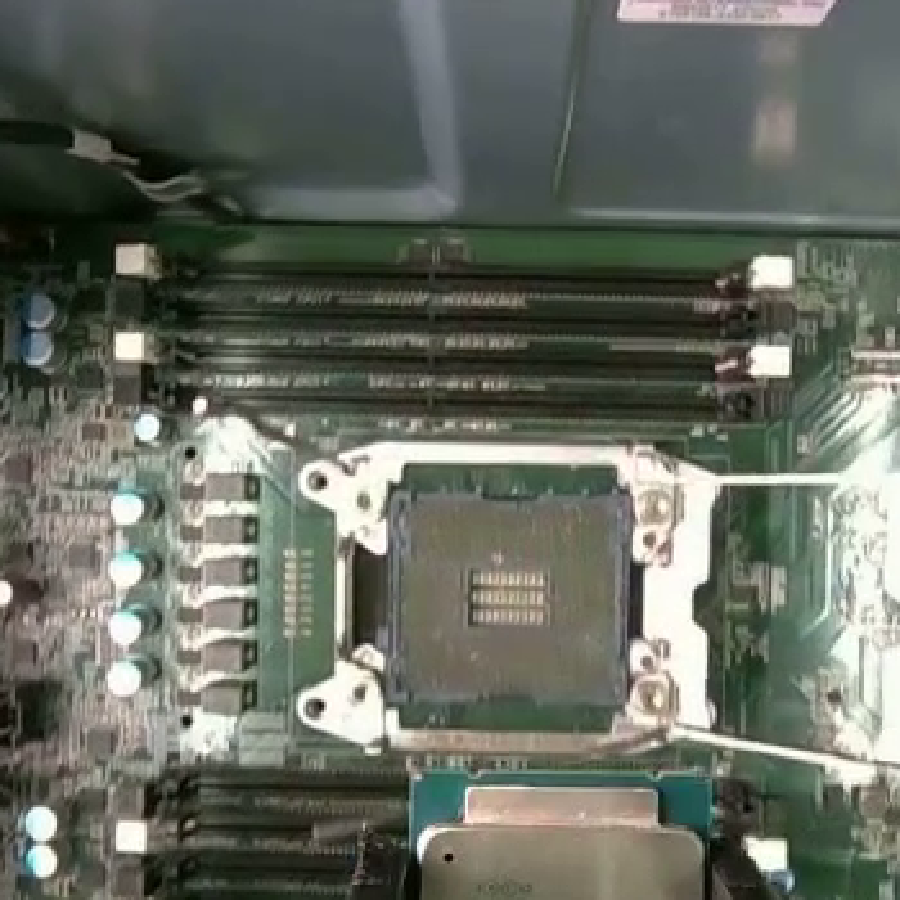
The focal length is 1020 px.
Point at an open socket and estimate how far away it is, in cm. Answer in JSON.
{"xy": [510, 595], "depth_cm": 25.1}
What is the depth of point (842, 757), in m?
0.252
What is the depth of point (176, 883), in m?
0.248
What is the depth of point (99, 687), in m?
0.256
